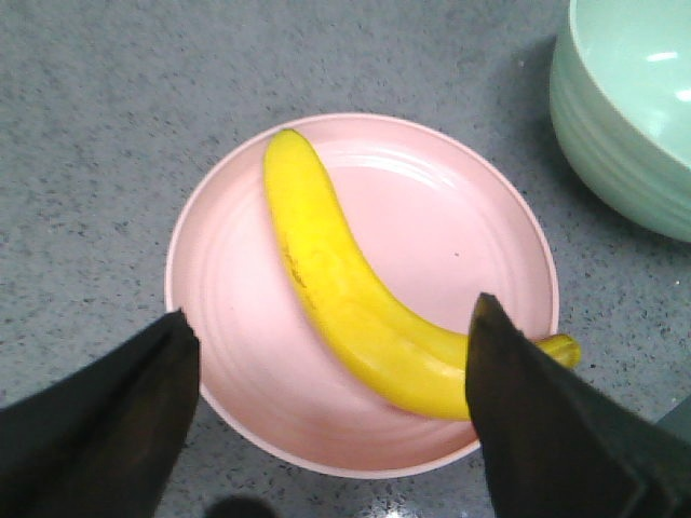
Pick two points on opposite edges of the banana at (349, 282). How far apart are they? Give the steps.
Actual size ≈ 15.5 cm
Edges: (263, 176), (460, 419)
Size in pixels = √((460 − 263)² + (419 − 176)²) = 313 px
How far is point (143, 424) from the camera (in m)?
0.09
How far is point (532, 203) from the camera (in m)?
0.33
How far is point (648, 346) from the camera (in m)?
0.29
